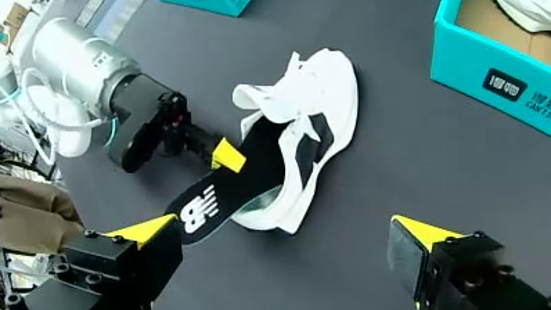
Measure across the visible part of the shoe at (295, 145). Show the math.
Real size ≈ 25.4 cm
Edges: (295, 54), (295, 231)
Apparent size = 231 − 54 = 177 px
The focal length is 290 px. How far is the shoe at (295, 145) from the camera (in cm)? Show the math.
Distance = focal length × real size / apparent size = 290 × 25.4 / 177 = 41.6 cm
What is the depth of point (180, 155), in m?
0.54
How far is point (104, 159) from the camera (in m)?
0.65
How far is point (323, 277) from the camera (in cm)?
36.9
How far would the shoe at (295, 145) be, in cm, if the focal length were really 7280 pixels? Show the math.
Distance = focal length × real size / apparent size = 7280 × 25.4 / 177 = 1044.7 cm
